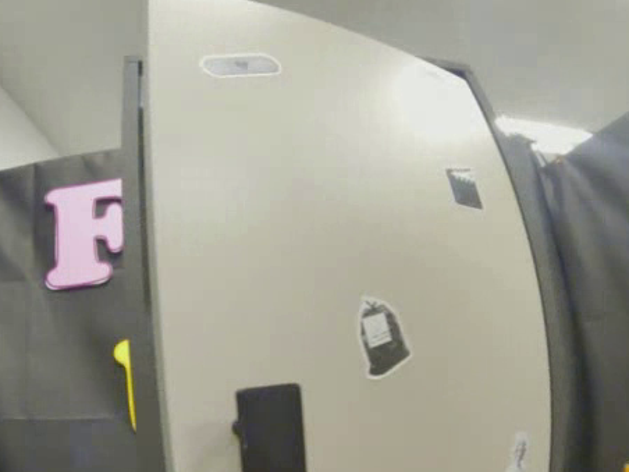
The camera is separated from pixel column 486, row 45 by 2.28 meters.
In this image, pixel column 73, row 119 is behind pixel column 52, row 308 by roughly 1.67 meters.
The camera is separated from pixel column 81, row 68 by 2.19 meters.
